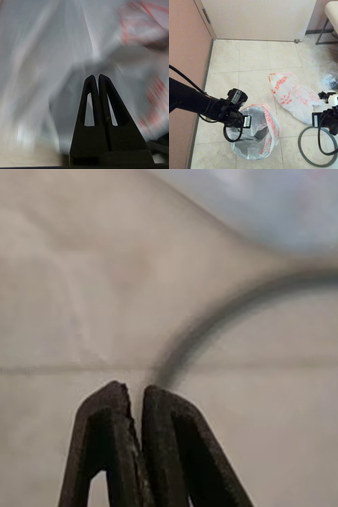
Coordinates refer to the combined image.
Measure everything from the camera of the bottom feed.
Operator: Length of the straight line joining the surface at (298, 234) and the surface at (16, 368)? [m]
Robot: The Euclidean distance from the surface at (298, 234) to the surface at (16, 368) measures 0.193 m.
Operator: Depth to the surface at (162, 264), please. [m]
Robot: The distance from the camera to the surface at (162, 264) is 0.481 m.
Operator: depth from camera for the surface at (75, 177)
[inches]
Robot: The surface at (75, 177) has a depth from the camera of 18.5 in.
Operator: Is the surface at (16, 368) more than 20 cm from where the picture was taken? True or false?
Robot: True
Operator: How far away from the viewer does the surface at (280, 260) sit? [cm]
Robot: Along the camera's viewing axis, the surface at (280, 260) is 48.4 cm out.
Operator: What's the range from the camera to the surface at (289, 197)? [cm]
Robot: The z-distance from the camera to the surface at (289, 197) is 42.2 cm.
